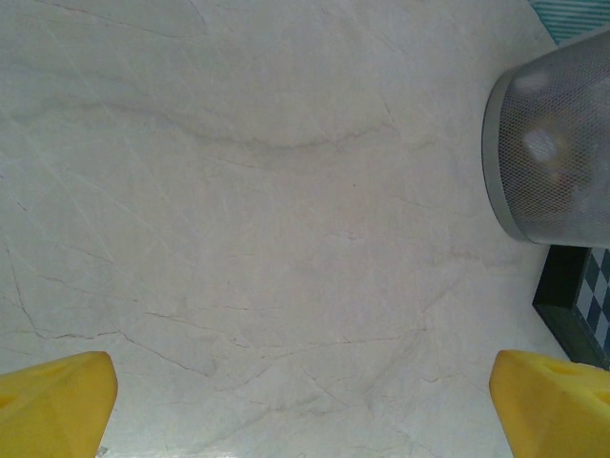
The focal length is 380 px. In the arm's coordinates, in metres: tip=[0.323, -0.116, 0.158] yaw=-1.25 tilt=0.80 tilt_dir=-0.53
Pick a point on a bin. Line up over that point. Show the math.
Bin: at (558, 143)
Where the gripper would land: (145, 304)
Offset right in the image: about 0.337 m
Offset up in the image: about 0.123 m
Image right, in the arm's axes = (cos(yaw), sin(yaw)) = (cos(-1.25), sin(-1.25)) = (0.315, -0.949)
Image up, in the arm's axes = (-sin(yaw), cos(yaw)) = (0.949, 0.315)
Move = offset right * image right + offset up * image up = 0.337 * (0.315, -0.949) + 0.123 * (0.949, 0.315) = (0.223, -0.281) m
New position = tip + move = (0.323, -0.116) + (0.223, -0.281) = (0.546, -0.397) m
Length of the move = sqrt(0.223^2 + (-0.281)^2) = 0.359 m
Lined up before the move (within 0.02 m)? 0.359 >= 0.02, so no
